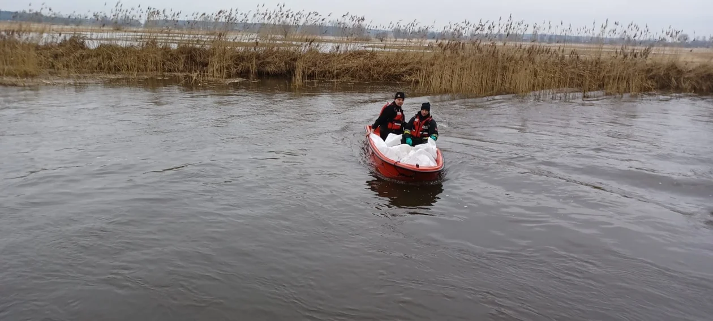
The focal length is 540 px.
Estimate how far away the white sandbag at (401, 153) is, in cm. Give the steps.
Edge pixels: (389, 147), (413, 147)
Physical size ≈ 37.9 cm
Size in the image = 413 - 389 = 24 px
Depth = focal length · physical size / size in the image = 540 · 37.9 / 24 = 852.8 cm
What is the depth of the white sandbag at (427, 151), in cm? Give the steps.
Edge pixels: (414, 146), (435, 160)
Physical size ≈ 41.4 cm
Size in the image = √((435 - 414)² + (160 - 146)²) = 25 px
Depth = focal length · physical size / size in the image = 540 · 41.4 / 25 = 894.2 cm
